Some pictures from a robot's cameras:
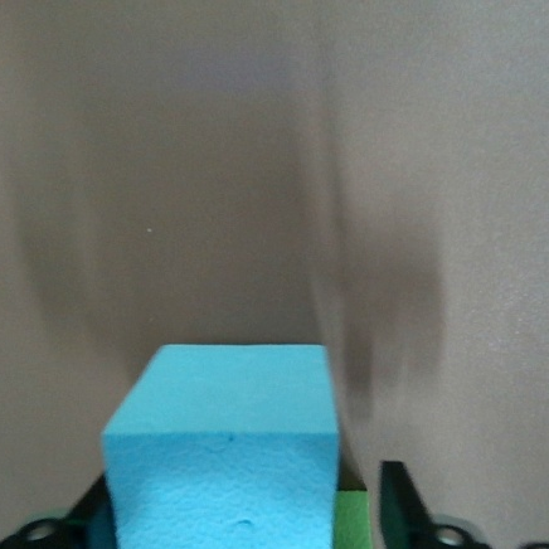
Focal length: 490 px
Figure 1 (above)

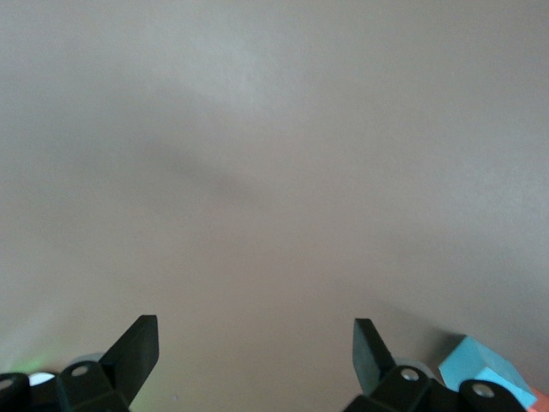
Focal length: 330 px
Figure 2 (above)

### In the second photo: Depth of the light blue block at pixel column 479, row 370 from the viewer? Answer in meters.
0.36

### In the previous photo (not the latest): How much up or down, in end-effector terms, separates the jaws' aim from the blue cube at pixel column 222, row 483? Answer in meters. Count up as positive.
+0.02

